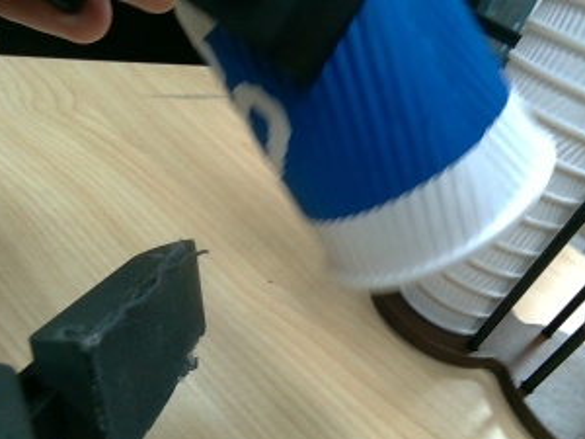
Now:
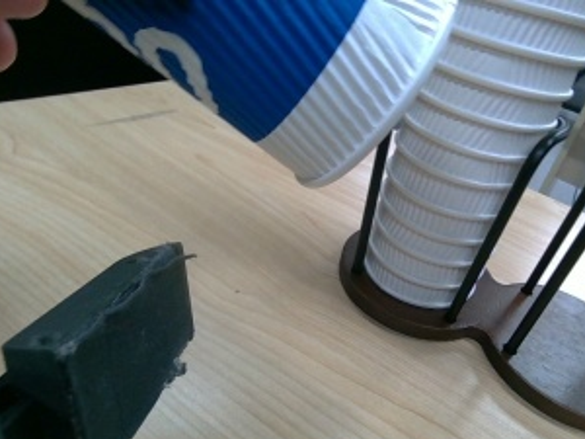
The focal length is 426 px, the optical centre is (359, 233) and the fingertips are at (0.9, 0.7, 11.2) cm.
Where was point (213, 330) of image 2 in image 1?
[244, 316]
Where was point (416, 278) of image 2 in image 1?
[446, 300]
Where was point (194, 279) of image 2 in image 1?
[228, 265]
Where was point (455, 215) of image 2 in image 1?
[499, 246]
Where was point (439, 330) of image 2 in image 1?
[460, 356]
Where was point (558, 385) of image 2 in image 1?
[570, 431]
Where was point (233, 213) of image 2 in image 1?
[272, 205]
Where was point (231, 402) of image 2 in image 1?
[255, 388]
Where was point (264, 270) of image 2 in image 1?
[297, 265]
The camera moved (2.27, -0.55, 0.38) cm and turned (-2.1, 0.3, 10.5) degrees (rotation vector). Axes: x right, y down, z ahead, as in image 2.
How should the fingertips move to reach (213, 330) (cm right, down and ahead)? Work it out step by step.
Match in image 1: (244, 316)
Lens distortion: small
With the camera's turn undone = (244, 316) rotated by (2.1, -0.3, -10.5) degrees = (258, 320)
Disparity in x = 258 - 213 = 45 px
Pixels from centre = 258 - 359 = -101 px
Depth = (focal length * move right - pixels from centre * move ahead) / disparity = (426 * 2.27 - (-101) * 0.38) / 45 = (967.02 - (-38.38)) / 45 = 1005.4 / 45 = 22.3 cm
Right of the camera = (x - centre x) * depth / focal length = (213 - 359) * 22.3 / 426 = -7.6 cm
Down from the camera = (y - centre y) * depth / focal length = (330 - 233) * 22.3 / 426 = 5.1 cm
Offset = (right, down, depth) - fingertips = (-7.6, 5.1, 22.3) - (0.9, 0.7, 11.2) = (-8.5, 4.4, 11.1) cm
Between the fingers? no
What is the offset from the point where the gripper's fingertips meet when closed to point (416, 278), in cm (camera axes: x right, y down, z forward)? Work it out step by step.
Match in image 1: (446, 300)
Lens distortion: small
With the camera's turn undone = (446, 300) rotated by (2.1, -0.3, -10.5) degrees = (453, 267)
Disparity in x = 453 - 416 = 37 px
Pixels from centre = 453 - 359 = 94 px
Depth = (focal length * move right - pixels from centre * move ahead) / disparity = (426 * 2.27 - 94 * 0.38) / 37 = (967.02 - 35.72) / 37 = 931.3 / 37 = 25.2 cm
Right of the camera = (x - centre x) * depth / focal length = (416 - 359) * 25.2 / 426 = 3.4 cm
Down from the camera = (y - centre y) * depth / focal length = (278 - 233) * 25.2 / 426 = 2.7 cm
Offset = (right, down, depth) - fingertips = (3.4, 2.7, 25.2) - (0.9, 0.7, 11.2) = (2.5, 2.0, 14.0) cm
Between the fingers? no
